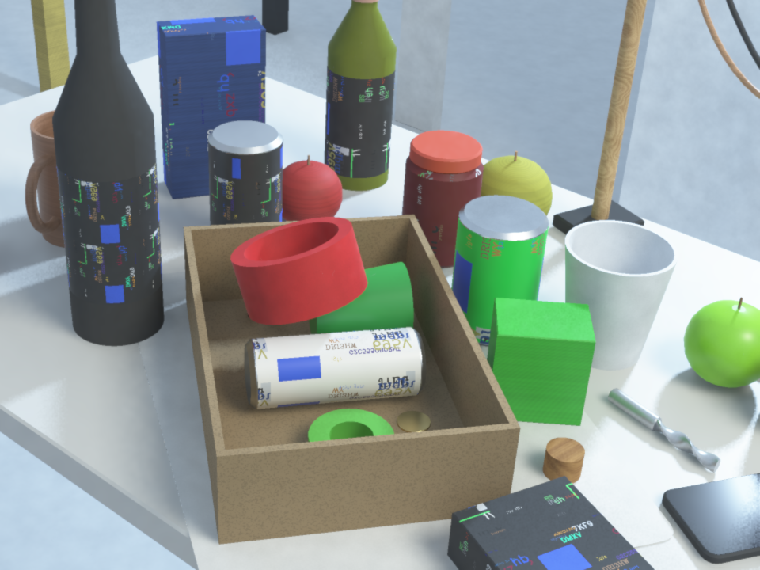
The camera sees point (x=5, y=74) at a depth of 357.7 centimeters.
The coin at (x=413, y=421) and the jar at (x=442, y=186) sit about 24.9 centimeters from each other.
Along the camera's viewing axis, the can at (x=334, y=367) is 86.6 centimeters out.
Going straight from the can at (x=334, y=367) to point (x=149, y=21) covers 342.1 centimeters.
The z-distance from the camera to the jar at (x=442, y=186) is 103.6 centimeters.
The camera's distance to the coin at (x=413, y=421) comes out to 88.1 centimeters.
